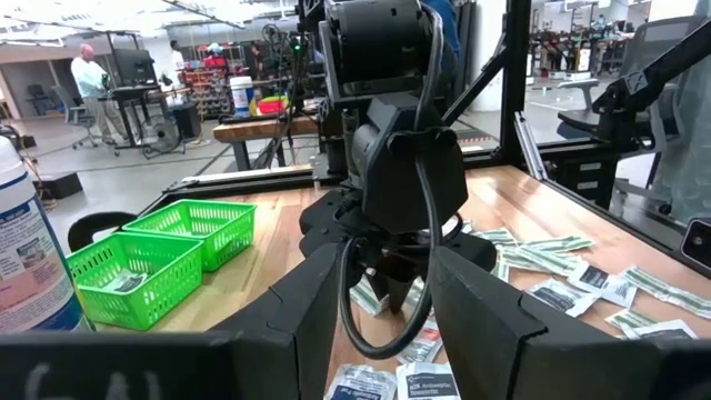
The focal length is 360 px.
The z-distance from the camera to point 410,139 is 198 millimetres.
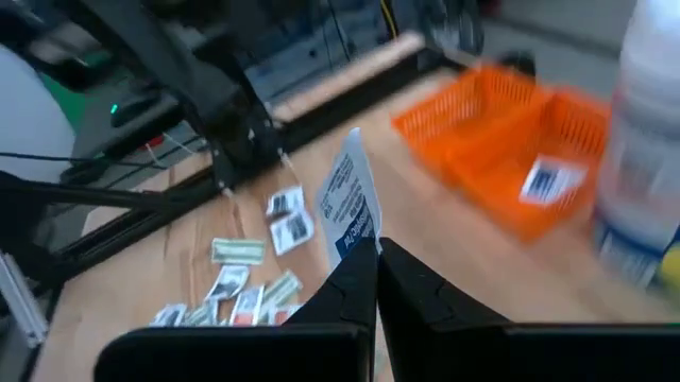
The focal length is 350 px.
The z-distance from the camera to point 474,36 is 2114 millimetres.
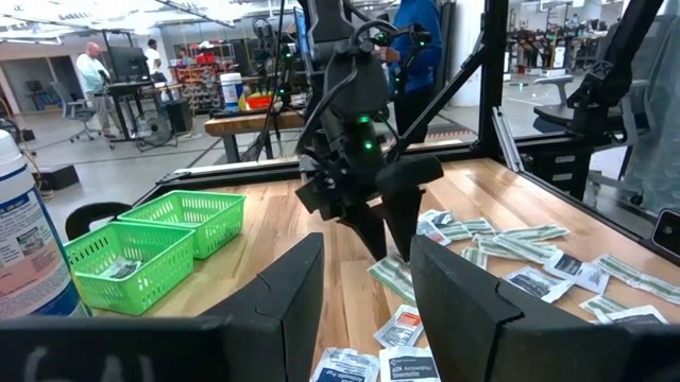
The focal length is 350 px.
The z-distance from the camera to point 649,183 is 2416 millimetres.
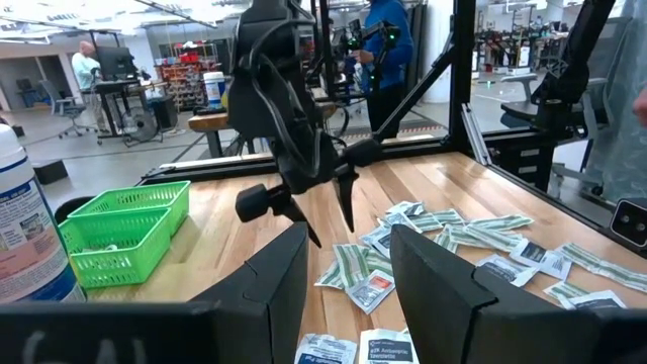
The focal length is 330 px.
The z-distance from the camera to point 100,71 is 4420 millimetres.
